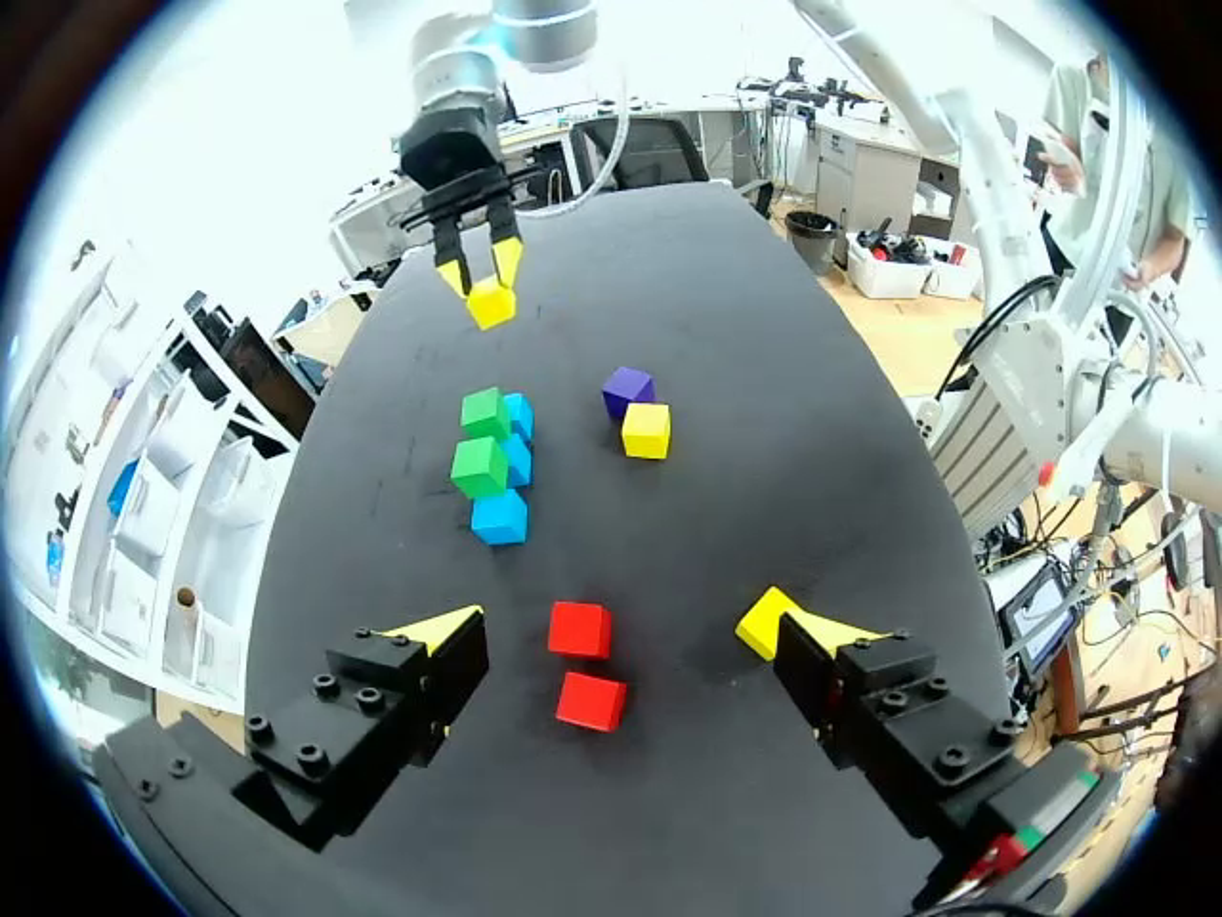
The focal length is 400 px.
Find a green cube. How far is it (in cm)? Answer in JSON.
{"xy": [482, 463], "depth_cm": 25.5}
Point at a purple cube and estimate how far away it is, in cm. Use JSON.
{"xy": [631, 383], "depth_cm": 31.4}
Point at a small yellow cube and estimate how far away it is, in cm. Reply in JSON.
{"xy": [646, 421], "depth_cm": 29.2}
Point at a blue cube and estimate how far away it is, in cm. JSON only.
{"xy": [499, 516], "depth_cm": 26.5}
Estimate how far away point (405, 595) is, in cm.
27.2
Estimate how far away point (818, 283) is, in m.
0.41
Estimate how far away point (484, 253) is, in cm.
58.7
